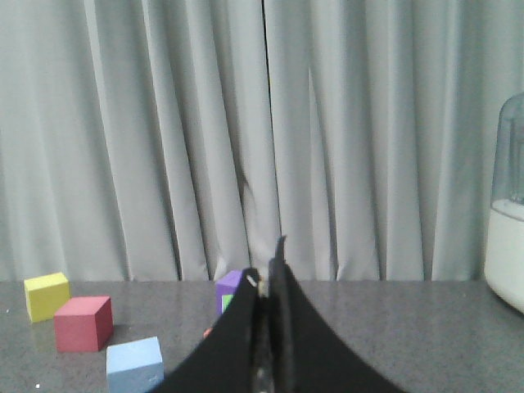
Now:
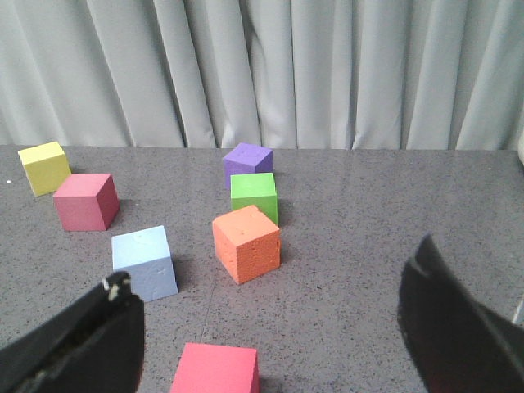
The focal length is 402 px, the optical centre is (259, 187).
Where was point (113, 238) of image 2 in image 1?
[108, 348]
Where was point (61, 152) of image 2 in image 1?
[64, 281]
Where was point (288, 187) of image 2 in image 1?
hidden
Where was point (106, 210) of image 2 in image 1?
[101, 331]
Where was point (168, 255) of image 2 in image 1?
[160, 360]
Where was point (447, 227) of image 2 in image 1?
[429, 344]
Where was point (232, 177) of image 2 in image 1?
[224, 297]
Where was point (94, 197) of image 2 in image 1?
[92, 316]
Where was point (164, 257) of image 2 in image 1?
[156, 363]
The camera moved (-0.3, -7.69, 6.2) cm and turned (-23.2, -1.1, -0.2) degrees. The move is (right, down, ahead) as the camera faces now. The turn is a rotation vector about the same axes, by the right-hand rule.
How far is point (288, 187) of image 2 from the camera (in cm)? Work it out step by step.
Same point in image 1: hidden, so can't triangulate
Depth ≈ 66.1 cm
